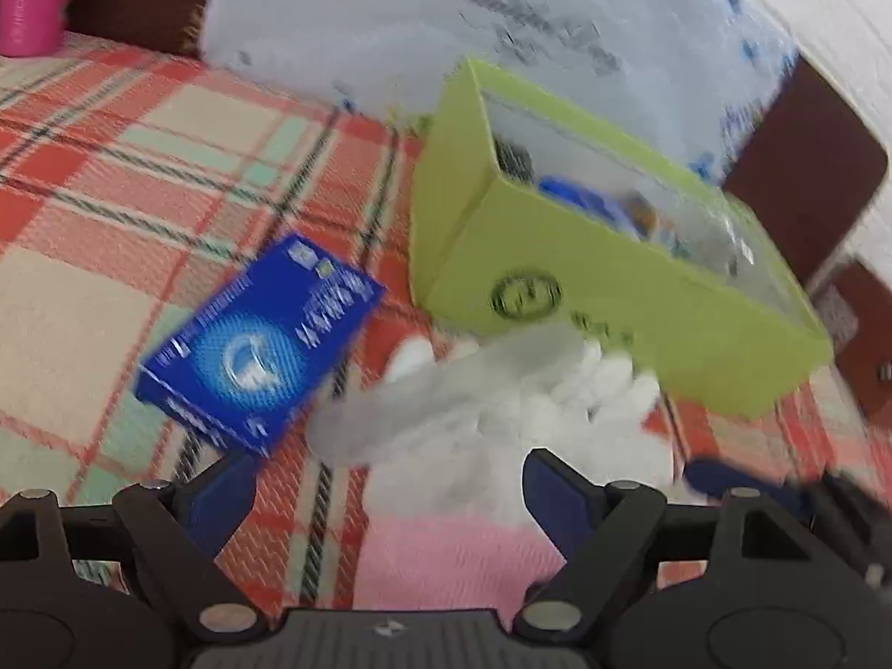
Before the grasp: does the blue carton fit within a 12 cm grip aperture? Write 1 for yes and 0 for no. 1
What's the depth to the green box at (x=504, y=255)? 24.4 cm
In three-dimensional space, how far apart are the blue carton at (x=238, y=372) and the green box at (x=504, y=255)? 12.8 cm
